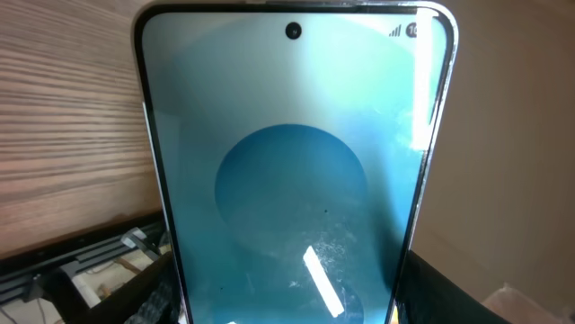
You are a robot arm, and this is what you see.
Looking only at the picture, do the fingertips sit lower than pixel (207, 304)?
No.
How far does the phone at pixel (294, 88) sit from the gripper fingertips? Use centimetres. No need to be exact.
About 6 centimetres straight-line.
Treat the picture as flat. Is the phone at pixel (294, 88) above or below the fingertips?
In the picture, the phone at pixel (294, 88) is above the fingertips.
